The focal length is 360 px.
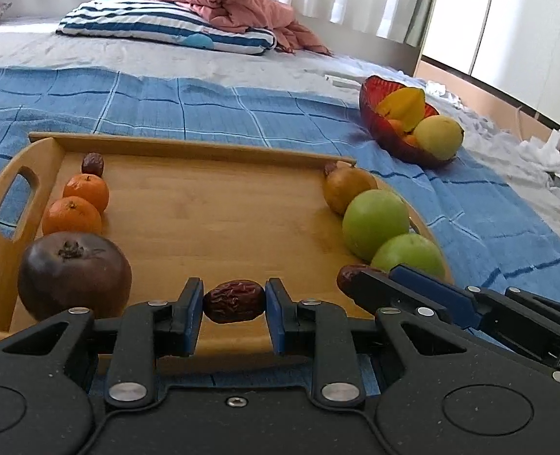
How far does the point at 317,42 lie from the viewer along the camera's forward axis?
4.657 feet

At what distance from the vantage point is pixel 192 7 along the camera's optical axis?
3.251ft

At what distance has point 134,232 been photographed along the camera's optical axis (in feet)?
0.85

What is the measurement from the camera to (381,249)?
256mm

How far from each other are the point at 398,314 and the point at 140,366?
0.225 feet

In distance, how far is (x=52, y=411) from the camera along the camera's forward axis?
0.05m

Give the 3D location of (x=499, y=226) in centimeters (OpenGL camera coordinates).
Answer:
(32.2, -0.5, -46.0)

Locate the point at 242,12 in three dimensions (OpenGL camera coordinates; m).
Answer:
(-0.105, 0.676, -0.996)

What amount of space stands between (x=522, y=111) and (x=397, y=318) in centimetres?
145.6

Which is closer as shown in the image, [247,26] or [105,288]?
[105,288]

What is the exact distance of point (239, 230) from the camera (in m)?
0.29

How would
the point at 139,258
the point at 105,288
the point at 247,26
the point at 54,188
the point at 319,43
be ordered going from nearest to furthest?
the point at 105,288
the point at 139,258
the point at 54,188
the point at 247,26
the point at 319,43

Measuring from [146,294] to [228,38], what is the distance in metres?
0.98

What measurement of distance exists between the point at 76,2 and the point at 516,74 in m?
1.86

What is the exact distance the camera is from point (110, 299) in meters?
0.17

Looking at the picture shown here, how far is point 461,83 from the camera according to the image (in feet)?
4.52

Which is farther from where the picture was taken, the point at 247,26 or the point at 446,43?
the point at 446,43
